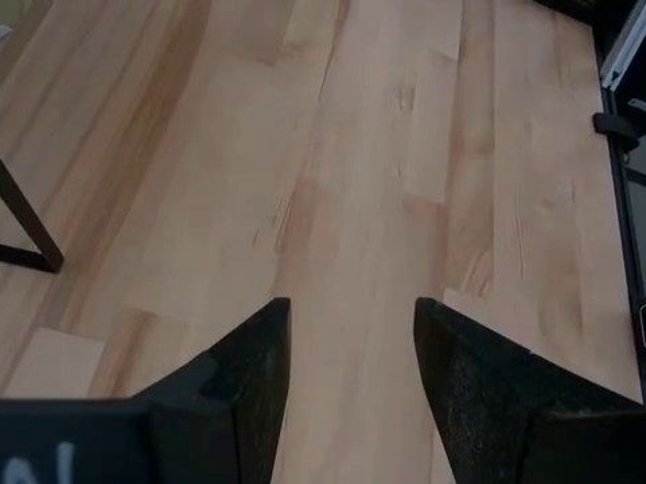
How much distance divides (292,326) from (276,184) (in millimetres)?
115

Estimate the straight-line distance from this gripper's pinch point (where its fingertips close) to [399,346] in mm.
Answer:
234

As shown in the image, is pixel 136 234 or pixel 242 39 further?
pixel 242 39

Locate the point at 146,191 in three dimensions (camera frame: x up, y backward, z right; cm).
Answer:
(3.7, -32.0, -13.1)

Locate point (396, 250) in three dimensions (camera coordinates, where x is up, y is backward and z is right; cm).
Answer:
(-0.7, -36.3, 6.1)

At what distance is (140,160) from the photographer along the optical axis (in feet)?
1.078

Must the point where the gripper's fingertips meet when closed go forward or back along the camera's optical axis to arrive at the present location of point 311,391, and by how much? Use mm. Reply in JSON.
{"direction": "forward", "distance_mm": 189}

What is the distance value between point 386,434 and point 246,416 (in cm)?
26.9

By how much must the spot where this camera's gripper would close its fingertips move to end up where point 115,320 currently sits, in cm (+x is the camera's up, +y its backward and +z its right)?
(-3.1, -17.1, -14.5)

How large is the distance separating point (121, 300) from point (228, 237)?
8.5 cm

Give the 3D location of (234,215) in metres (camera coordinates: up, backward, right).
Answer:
(0.020, -0.333, -0.067)

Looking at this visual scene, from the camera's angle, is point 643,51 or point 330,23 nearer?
point 330,23

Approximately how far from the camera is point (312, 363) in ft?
1.007

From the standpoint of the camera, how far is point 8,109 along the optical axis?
314 millimetres

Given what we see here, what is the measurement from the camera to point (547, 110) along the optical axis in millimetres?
491

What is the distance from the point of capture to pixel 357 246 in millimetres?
353

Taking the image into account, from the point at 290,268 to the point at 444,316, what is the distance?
242mm

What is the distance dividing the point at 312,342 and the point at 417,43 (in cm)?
34.7

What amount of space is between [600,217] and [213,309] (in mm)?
399

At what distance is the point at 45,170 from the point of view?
30.5cm

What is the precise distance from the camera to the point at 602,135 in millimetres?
504

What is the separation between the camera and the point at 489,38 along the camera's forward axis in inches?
20.22

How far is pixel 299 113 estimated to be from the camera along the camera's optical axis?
0.390m

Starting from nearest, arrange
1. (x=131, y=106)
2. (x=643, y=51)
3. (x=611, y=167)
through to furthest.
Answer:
(x=131, y=106)
(x=611, y=167)
(x=643, y=51)

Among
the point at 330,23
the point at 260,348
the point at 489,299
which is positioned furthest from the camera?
the point at 330,23

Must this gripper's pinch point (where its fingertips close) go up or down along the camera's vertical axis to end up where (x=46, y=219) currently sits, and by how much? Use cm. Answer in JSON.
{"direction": "up", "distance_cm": 3.5}

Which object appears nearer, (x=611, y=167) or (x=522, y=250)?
(x=522, y=250)
